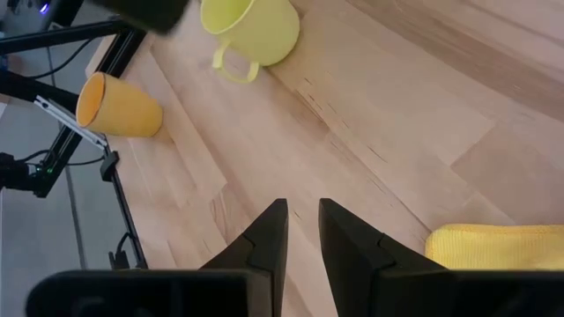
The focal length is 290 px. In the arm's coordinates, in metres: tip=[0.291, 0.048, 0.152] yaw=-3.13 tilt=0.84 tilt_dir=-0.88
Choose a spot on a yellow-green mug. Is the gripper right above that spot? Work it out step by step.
Yellow-green mug: pixel (253, 25)
Where the gripper would land: (406, 224)
Error right in the image: about -0.110 m
Error up in the image: about 0.198 m
Image right, in the arm's axes = (cos(yaw), sin(yaw)) = (cos(-3.13), sin(-3.13)) = (-1.000, -0.012)
Image up, in the arm's axes = (-sin(yaw), cos(yaw)) = (0.012, -1.000)
Move = error right * image right + error up * image up = -0.110 * (-1.000, -0.012) + 0.198 * (0.012, -1.000) = (0.112, -0.197) m
Target = tip + move = (0.291, 0.048) + (0.112, -0.197) = (0.403, -0.149) m
Length of the move = sqrt(0.112^2 + (-0.197)^2) = 0.227 m
Lined up (within 0.02 m)? 0.227 >= 0.02, so no
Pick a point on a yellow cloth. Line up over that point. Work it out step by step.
Yellow cloth: pixel (467, 246)
Where the gripper would land: (406, 224)
Error right in the image: about 0.042 m
Error up in the image: about -0.018 m
Image right, in the arm's axes = (cos(yaw), sin(yaw)) = (cos(-3.13), sin(-3.13)) = (-1.000, -0.012)
Image up, in the arm's axes = (-sin(yaw), cos(yaw)) = (0.012, -1.000)
Move = error right * image right + error up * image up = 0.042 * (-1.000, -0.012) + (-0.018) * (0.012, -1.000) = (-0.042, 0.017) m
Target = tip + move = (0.291, 0.048) + (-0.042, 0.017) = (0.249, 0.065) m
Length of the move = sqrt((-0.042)^2 + 0.017^2) = 0.045 m
Lined up before the move (within 0.02 m)? 0.045 >= 0.02, so no
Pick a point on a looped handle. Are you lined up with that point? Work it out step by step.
Looped handle: pixel (218, 55)
Where the gripper would land: (406, 224)
Error right in the image: about -0.154 m
Error up in the image: about 0.178 m
Image right, in the arm's axes = (cos(yaw), sin(yaw)) = (cos(-3.13), sin(-3.13)) = (-1.000, -0.012)
Image up, in the arm's axes = (-sin(yaw), cos(yaw)) = (0.012, -1.000)
Move = error right * image right + error up * image up = -0.154 * (-1.000, -0.012) + 0.178 * (0.012, -1.000) = (0.156, -0.176) m
Target = tip + move = (0.291, 0.048) + (0.156, -0.176) = (0.447, -0.128) m
Length of the move = sqrt(0.156^2 + (-0.176)^2) = 0.235 m
Lined up (within 0.02 m)? 0.235 >= 0.02, so no
